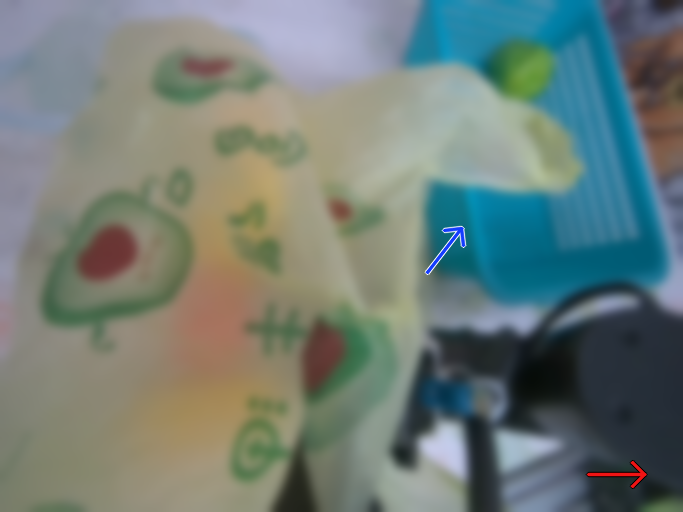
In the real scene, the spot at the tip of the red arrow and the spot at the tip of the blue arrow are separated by 0.204m, point to point.
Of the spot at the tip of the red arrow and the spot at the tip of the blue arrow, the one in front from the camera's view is the spot at the tip of the red arrow.
